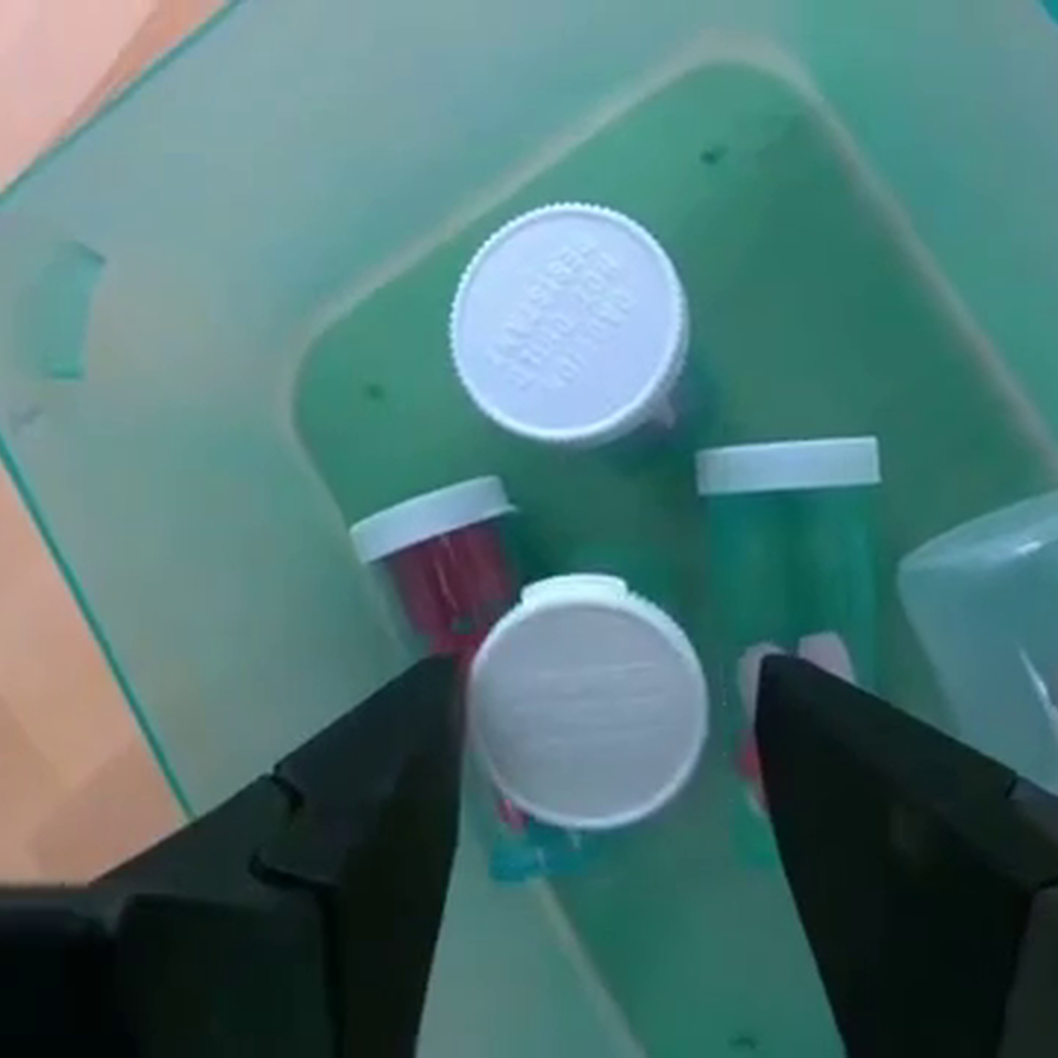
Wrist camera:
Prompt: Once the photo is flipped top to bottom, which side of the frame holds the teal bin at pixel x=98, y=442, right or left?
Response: Left.

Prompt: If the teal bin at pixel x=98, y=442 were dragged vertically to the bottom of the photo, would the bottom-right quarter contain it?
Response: No.

